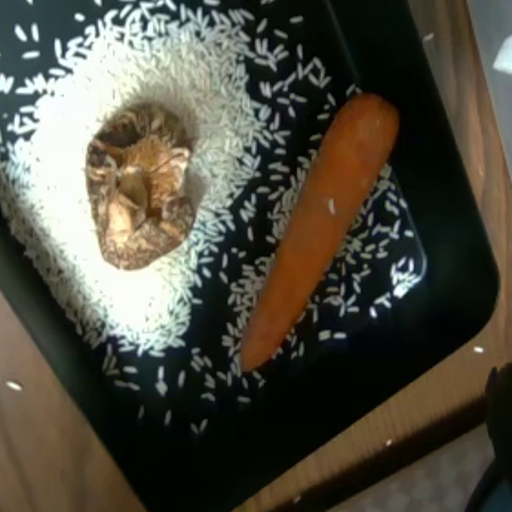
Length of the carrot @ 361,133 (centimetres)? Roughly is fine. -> about 13 cm
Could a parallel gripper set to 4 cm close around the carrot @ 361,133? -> yes
